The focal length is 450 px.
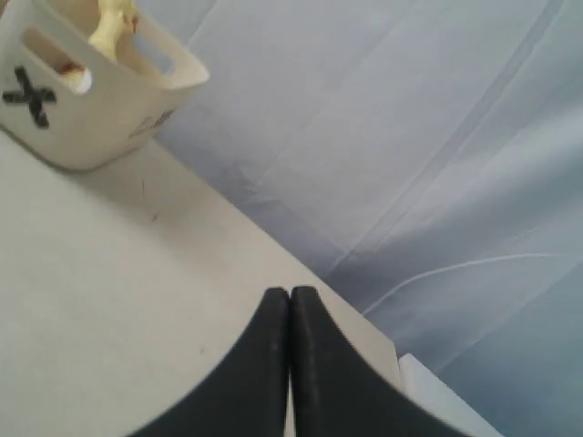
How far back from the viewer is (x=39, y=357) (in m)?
0.318

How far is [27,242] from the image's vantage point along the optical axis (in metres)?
0.384

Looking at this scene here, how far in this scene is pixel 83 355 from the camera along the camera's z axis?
1.125 feet

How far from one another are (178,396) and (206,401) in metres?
0.347

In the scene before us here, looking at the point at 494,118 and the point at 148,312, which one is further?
the point at 494,118

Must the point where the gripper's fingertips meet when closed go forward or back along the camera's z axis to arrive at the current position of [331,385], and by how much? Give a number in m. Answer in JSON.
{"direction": "back", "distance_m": 0.048}

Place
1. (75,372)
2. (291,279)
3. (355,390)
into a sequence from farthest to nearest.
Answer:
(291,279), (75,372), (355,390)

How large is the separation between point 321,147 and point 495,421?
25.48 inches

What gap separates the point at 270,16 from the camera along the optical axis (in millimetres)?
739

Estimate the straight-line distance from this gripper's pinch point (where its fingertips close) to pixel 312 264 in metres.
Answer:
0.758

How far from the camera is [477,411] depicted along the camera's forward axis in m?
0.895

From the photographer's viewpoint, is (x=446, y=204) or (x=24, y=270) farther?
(x=446, y=204)

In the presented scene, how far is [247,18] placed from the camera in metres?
0.747

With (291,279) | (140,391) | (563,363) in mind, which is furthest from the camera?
(563,363)

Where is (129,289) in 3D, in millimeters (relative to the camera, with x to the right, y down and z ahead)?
(-151, 85, 425)

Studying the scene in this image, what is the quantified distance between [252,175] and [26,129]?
428 mm

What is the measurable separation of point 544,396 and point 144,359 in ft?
2.653

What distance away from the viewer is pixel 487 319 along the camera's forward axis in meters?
0.831

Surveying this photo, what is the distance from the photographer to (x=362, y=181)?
31.48 inches

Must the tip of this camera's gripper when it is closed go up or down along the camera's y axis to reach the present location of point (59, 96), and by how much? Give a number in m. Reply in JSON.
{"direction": "up", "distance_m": 0.131}

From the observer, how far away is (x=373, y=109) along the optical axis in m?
0.756

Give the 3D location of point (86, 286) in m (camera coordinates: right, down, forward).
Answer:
(-0.177, 0.076, 0.394)

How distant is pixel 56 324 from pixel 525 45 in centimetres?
71.0

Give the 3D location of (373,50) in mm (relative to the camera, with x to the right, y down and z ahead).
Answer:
(135, -240, 726)

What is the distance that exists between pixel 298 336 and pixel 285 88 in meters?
0.715

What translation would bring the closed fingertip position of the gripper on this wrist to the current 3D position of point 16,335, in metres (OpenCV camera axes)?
(-0.191, 0.064, 0.198)

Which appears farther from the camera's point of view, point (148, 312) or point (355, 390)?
point (148, 312)
